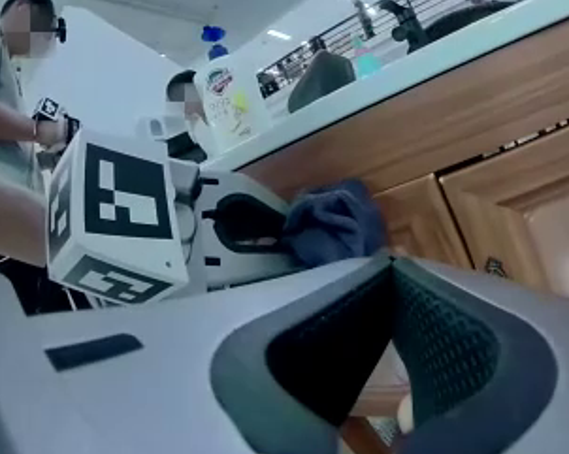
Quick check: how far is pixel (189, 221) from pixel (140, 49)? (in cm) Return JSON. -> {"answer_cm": 501}
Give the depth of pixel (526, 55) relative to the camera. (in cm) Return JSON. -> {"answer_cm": 12}
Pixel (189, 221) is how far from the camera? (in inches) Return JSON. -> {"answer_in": 9}
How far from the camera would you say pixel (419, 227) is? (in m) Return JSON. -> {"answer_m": 0.23}
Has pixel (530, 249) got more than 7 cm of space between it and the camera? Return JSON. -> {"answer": true}
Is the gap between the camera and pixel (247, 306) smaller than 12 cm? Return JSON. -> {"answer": true}
